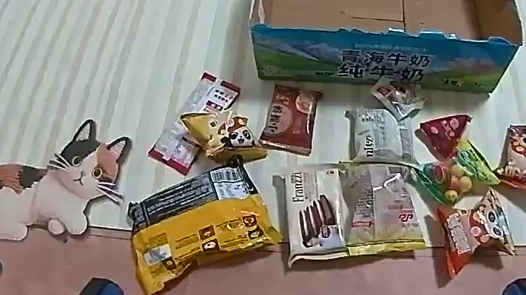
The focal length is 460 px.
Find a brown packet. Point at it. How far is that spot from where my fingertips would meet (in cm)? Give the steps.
Where the fingertips would meet: at (314, 255), depth ≈ 13.1 cm
Brown packet: at (292, 120), depth ≈ 56.3 cm
Forward = object depth - fingertip depth = 56.3 - 13.1 = 43.2 cm
Right of the fingertips ≈ -2.7 cm
Down from the fingertips ≈ -5.6 cm
Distance = √(forward² + right² + down²) = √(43.2² + (-2.7)² + (-5.6)²) = 43.6 cm
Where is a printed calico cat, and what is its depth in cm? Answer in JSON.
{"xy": [43, 194], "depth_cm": 52.7}
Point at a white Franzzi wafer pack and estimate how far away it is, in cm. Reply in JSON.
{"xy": [313, 216], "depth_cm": 48.8}
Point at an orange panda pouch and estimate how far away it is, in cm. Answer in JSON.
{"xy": [476, 231], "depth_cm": 46.5}
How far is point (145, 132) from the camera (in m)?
0.571
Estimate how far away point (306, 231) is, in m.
0.481
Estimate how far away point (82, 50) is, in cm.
64.0
